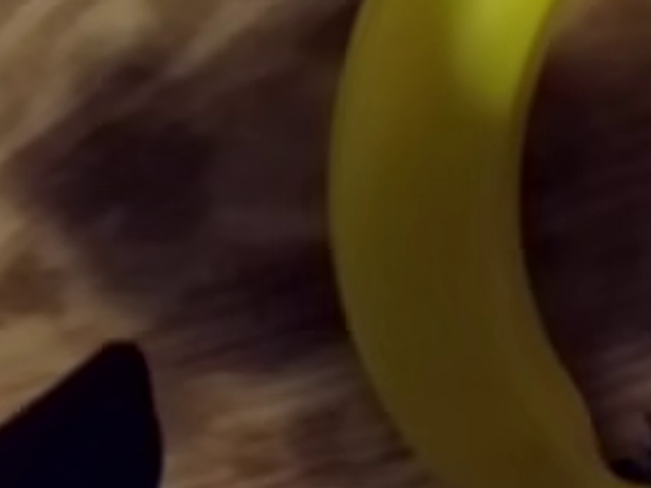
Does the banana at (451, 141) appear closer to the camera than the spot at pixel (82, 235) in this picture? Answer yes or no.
Yes.
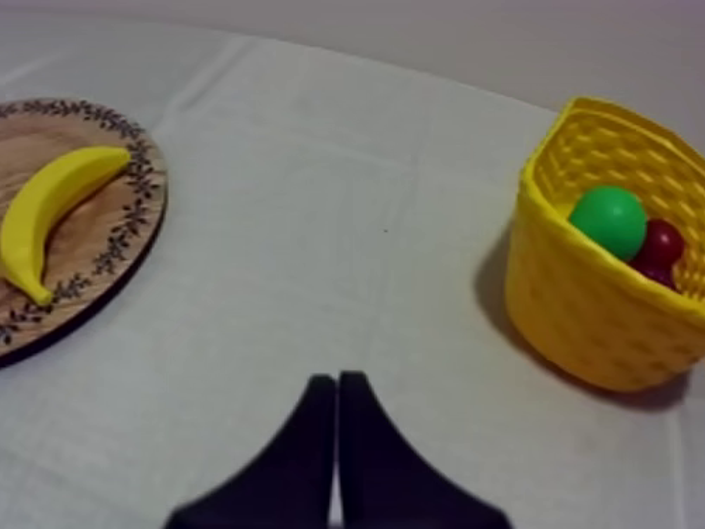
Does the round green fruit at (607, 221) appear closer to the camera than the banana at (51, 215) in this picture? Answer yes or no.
No.
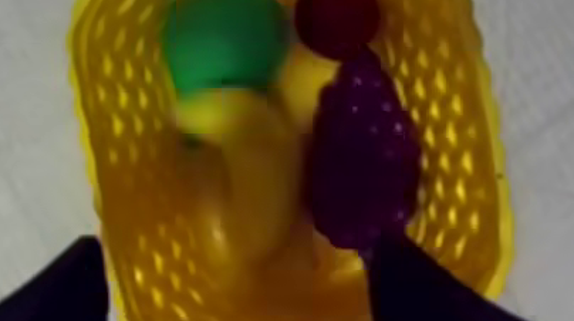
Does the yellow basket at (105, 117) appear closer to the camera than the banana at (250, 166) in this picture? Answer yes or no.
Yes.
